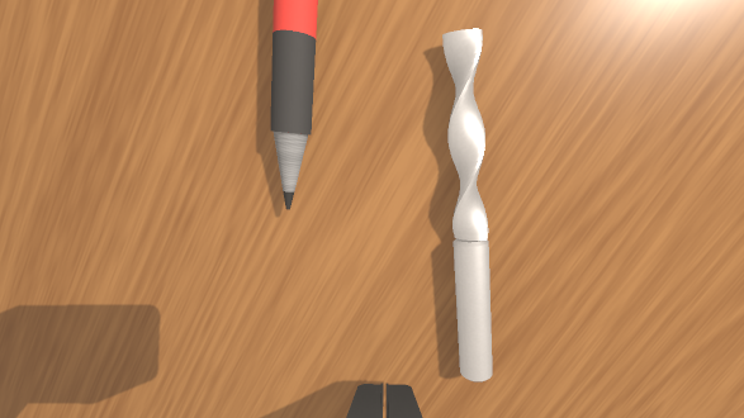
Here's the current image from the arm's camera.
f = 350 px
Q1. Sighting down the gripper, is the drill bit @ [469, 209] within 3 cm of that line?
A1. Nope.

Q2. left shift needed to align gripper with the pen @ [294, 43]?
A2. Yep.

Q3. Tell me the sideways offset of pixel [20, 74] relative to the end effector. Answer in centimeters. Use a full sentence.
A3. The arm's lateral step to align the jaws with pixel [20, 74] is 10.0 cm to the left.

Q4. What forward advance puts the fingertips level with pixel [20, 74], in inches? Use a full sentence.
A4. The along-axis distance from the fingertips to pixel [20, 74] works out to 0.3 in.

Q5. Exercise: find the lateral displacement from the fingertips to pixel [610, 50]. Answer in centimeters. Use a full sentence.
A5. Compared with the fingertips, pixel [610, 50] sits off to the side by 5.7 cm to the right.

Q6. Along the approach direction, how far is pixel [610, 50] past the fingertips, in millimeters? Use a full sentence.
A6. The remaining forward travel before the fingers are even with pixel [610, 50] is 7 mm.

